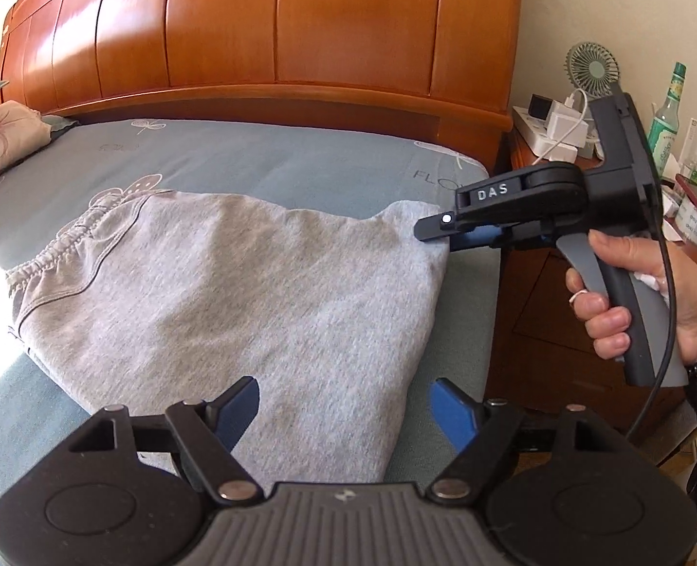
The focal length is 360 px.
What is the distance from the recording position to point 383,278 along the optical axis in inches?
10.76

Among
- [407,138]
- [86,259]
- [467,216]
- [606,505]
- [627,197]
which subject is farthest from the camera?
[407,138]

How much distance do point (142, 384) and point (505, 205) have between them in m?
0.230

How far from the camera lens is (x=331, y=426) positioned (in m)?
0.179

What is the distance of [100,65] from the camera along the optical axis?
0.622 meters

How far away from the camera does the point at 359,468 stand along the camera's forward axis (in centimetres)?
16.3

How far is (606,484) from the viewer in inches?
1.99

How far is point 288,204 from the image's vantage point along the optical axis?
1.230ft

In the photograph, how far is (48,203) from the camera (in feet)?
1.358

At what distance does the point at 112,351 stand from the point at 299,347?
121 millimetres

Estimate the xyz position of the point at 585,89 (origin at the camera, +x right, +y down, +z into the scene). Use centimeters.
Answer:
(40.1, -33.5, 45.7)

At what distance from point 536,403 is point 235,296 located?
609 mm

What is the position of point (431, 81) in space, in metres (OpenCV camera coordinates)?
(0.124, -0.301, 0.475)

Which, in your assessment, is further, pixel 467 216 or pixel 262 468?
pixel 467 216

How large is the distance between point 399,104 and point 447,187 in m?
0.173

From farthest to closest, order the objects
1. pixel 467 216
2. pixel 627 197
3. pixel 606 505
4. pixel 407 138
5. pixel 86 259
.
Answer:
1. pixel 407 138
2. pixel 86 259
3. pixel 467 216
4. pixel 627 197
5. pixel 606 505

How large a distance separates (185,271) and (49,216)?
35.0cm

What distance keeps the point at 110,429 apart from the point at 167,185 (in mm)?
415

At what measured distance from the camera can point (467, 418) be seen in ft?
0.338

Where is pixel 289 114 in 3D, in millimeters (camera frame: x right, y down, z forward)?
(-99, -288, 569)

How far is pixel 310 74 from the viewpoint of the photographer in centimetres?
52.4

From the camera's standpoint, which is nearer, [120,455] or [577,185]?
[120,455]

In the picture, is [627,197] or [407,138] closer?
[627,197]
